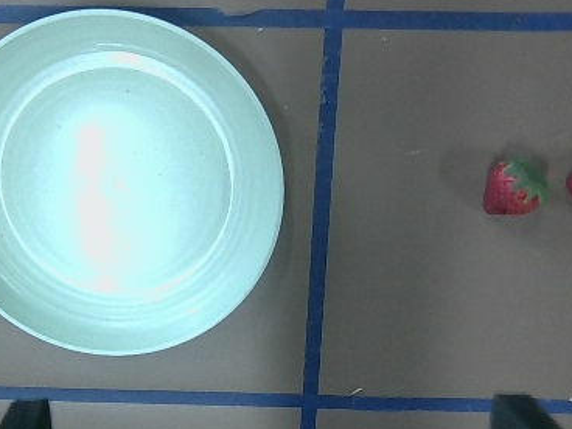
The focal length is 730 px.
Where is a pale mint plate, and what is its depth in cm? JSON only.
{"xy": [109, 182], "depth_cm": 42.3}
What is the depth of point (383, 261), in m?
0.438
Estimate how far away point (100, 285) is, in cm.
44.0
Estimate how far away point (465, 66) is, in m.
0.404
